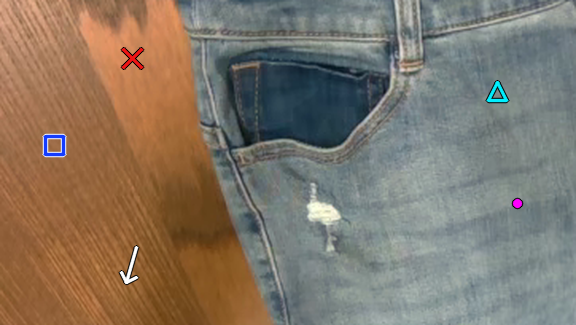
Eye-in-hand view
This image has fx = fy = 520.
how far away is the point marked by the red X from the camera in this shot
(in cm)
26.6
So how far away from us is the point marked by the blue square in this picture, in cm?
28.1
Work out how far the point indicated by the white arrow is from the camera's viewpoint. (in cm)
30.8
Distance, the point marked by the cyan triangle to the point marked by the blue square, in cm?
22.9
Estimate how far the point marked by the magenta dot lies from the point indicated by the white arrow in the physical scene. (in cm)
23.2
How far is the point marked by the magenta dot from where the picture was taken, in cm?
28.8
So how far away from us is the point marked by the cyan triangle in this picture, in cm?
26.6
